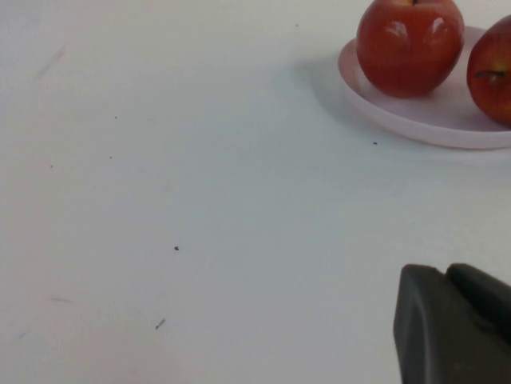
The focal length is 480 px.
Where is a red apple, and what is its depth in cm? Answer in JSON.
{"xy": [489, 72], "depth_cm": 33.3}
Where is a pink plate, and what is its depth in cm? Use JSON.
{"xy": [444, 118], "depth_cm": 37.2}
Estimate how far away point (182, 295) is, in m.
0.26
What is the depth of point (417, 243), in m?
0.28
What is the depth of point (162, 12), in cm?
55.7
